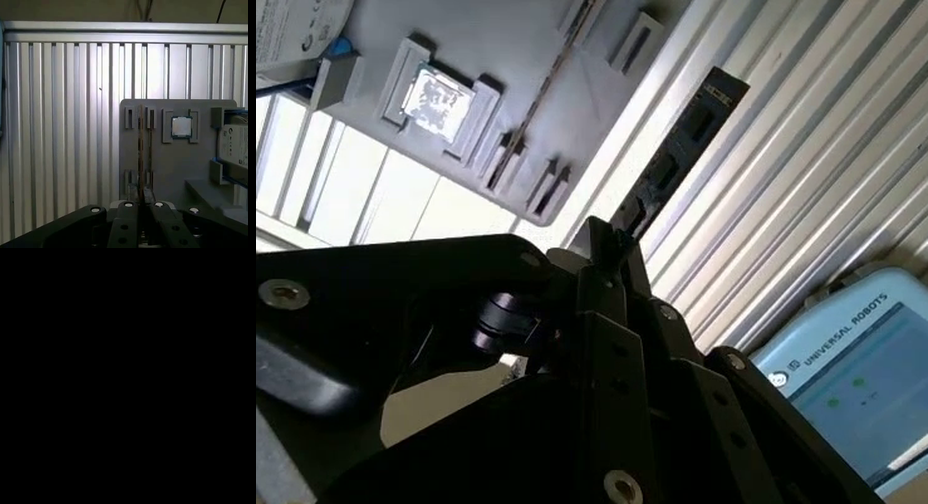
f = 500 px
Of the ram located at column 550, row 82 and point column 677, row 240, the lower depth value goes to the ram located at column 550, row 82.
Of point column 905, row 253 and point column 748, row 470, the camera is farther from point column 905, row 253.
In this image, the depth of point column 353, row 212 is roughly 366 mm.
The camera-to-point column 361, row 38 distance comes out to 303 mm.
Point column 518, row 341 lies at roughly 106 mm from the camera.
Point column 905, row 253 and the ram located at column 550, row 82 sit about 300 mm from each other.
